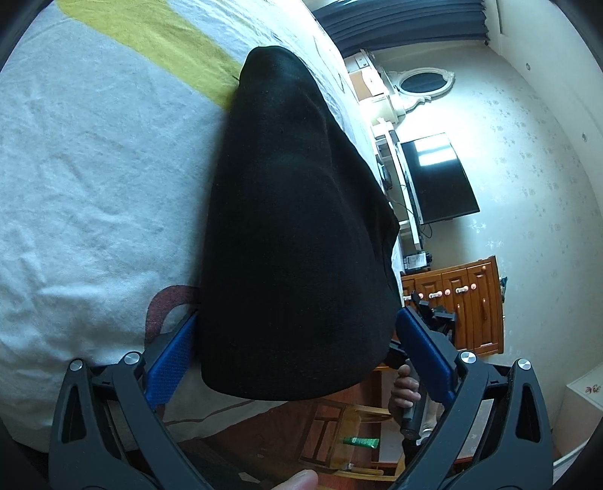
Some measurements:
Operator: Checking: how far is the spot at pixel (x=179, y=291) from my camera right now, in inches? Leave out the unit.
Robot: 3.8
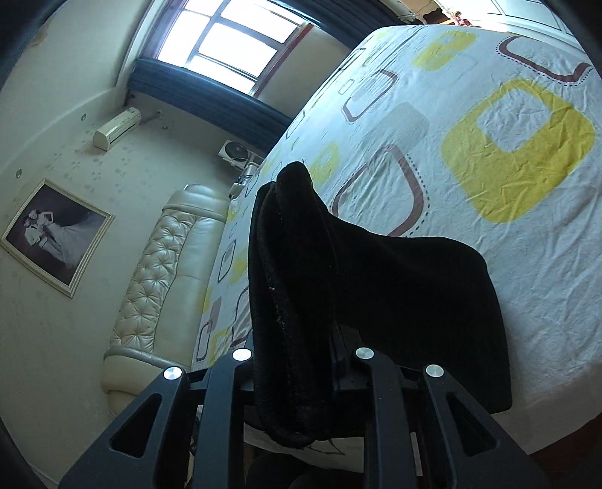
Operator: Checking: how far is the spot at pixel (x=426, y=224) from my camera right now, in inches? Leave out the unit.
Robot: 11.8
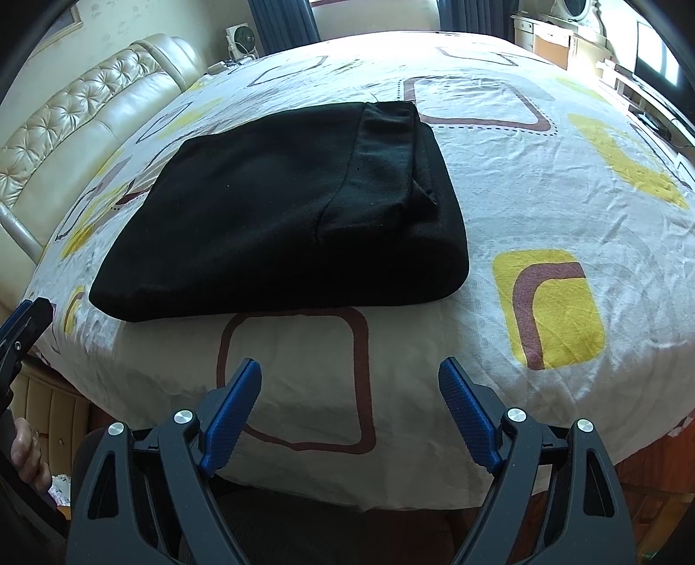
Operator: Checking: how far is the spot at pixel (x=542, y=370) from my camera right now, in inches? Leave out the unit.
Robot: 4.8
